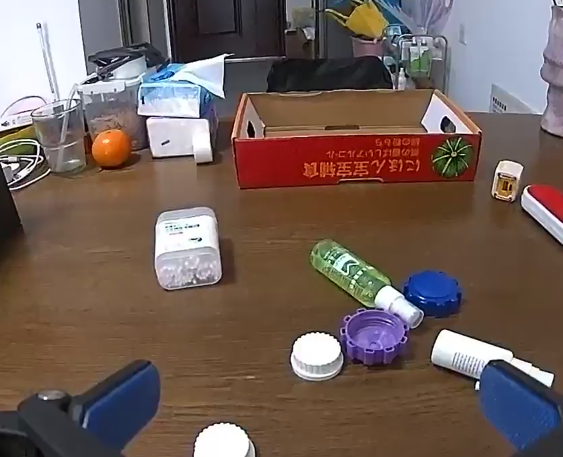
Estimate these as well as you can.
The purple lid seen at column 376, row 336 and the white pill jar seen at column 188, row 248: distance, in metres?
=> 0.196 meters
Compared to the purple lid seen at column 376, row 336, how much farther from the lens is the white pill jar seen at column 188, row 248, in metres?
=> 0.075 meters
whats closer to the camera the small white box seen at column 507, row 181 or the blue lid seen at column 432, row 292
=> The blue lid
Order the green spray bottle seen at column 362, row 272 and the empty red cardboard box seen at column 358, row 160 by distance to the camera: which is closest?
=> The green spray bottle
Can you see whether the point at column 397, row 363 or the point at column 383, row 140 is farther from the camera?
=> The point at column 383, row 140
